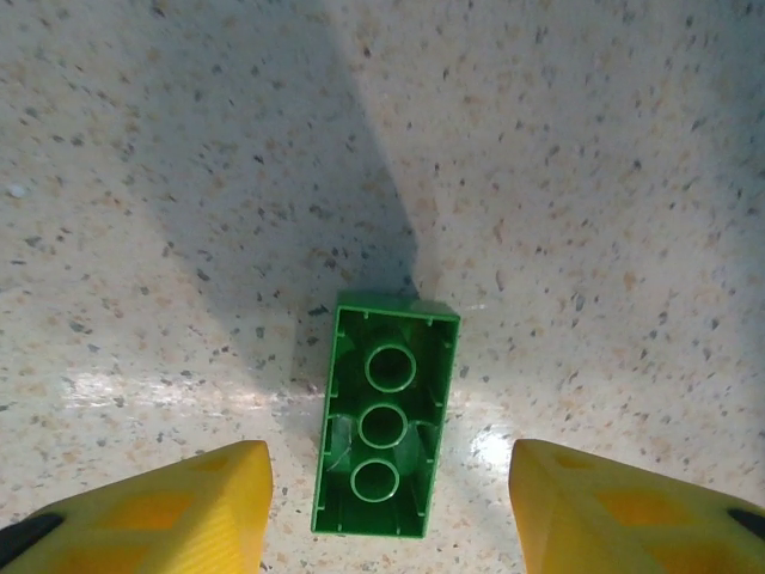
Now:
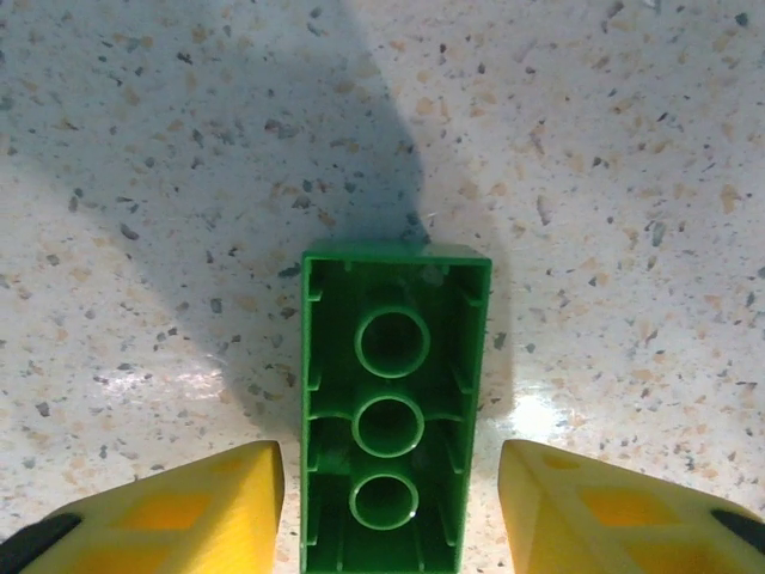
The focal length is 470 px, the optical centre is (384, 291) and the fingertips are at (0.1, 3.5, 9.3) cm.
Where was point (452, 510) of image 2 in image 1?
[422, 489]
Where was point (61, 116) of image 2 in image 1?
[166, 191]
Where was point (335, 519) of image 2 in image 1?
[335, 496]
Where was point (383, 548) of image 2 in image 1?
[371, 515]
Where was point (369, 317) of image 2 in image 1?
[376, 350]
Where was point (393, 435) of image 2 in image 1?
[385, 433]
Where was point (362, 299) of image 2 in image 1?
[371, 337]
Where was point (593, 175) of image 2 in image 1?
[536, 258]
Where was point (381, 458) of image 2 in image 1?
[375, 448]
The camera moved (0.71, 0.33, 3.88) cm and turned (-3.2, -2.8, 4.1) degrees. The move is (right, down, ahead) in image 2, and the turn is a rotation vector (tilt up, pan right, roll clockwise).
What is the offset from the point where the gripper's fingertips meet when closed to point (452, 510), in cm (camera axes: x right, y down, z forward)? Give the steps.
Same point in image 1: (422, 489)
Lens distortion: small
With the camera's turn undone = (422, 489) rotated by (3.2, 2.8, -4.1) degrees = (457, 456)
Shift in y = 456 - 510 = -54 px
Pixels from centre = 456 - 291 = 165 px
Depth = (focal length * move down - pixels from centre * move ahead) / shift = (470 * 0.33 - 165 * 3.88) / (-54) = (155.1 - 640.2) / (-54) = -485.1 / (-54) = 9.0 cm
Right of the camera = (x - centre x) * depth / focal length = (452 - 384) * 9.0 / 470 = 1.3 cm
Down from the camera = (y - centre y) * depth / focal length = (510 - 291) * 9.0 / 470 = 4.2 cm
Offset = (right, down, depth) - fingertips = (1.3, 4.2, 9.0) - (0.1, 3.5, 9.3) = (1.2, 0.7, -0.3) cm
Between the fingers? yes
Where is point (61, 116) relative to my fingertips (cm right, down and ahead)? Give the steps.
Same point in image 1: (166, 191)
Lens distortion: small
With the camera's turn undone = (166, 191) rotated by (3.2, 2.8, -4.1) degrees = (183, 181)
Shift in x = 183 - 61 = 122 px
Pixels from centre = 183 - 384 = -201 px
Depth = (focal length * move right - pixels from centre * move ahead) / shift = (470 * 0.71 - (-201) * 3.88) / 122 = (333.7 - (-779.88)) / 122 = 1113.58 / 122 = 9.1 cm
Right of the camera = (x - centre x) * depth / focal length = (61 - 384) * 9.1 / 470 = -6.3 cm
Down from the camera = (y - centre y) * depth / focal length = (116 - 291) * 9.1 / 470 = -3.4 cm
Offset = (right, down, depth) - fingertips = (-6.3, -3.4, 9.1) - (0.1, 3.5, 9.3) = (-6.4, -6.9, -0.2) cm
Between the fingers? no
